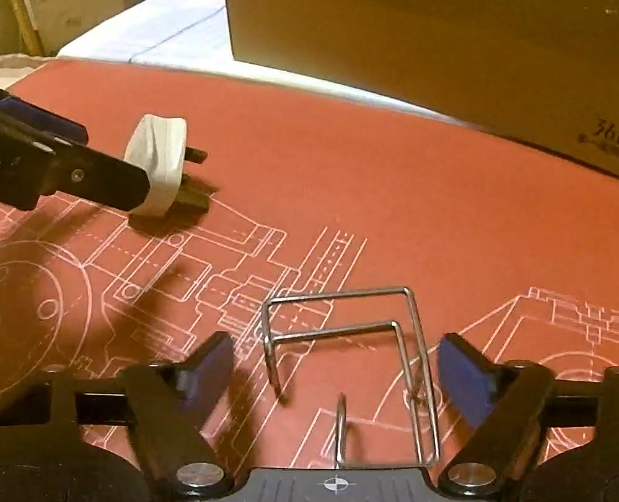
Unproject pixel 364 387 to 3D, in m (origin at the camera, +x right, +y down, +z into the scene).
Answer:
(0.020, 0.051, 0.167)

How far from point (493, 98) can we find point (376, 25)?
9.1 cm

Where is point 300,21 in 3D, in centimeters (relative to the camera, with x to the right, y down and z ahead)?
(-0.8, -16.7, 30.9)

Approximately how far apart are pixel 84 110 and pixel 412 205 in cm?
26.9

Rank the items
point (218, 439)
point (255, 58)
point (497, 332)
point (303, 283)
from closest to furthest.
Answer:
point (218, 439) < point (497, 332) < point (303, 283) < point (255, 58)

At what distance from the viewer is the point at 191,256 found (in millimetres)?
217

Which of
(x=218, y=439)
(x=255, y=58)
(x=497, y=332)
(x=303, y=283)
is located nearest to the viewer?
(x=218, y=439)

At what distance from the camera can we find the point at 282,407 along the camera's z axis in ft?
0.54

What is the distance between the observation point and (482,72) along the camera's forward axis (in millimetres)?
260

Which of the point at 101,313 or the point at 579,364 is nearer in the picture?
the point at 579,364

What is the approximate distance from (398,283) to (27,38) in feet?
4.86

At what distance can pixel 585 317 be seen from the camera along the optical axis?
7.12 inches

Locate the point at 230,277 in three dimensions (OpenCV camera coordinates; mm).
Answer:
(-35, 12, 207)

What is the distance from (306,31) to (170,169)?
0.556ft

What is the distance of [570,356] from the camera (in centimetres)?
16.8

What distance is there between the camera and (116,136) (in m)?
0.30

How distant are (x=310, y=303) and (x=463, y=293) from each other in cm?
6.7

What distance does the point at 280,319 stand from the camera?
0.19m

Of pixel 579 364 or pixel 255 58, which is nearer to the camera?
pixel 579 364

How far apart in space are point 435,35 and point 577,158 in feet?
0.40

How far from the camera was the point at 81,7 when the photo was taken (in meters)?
1.03

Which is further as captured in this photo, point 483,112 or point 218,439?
point 483,112

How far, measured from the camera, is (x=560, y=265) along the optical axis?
0.666 ft
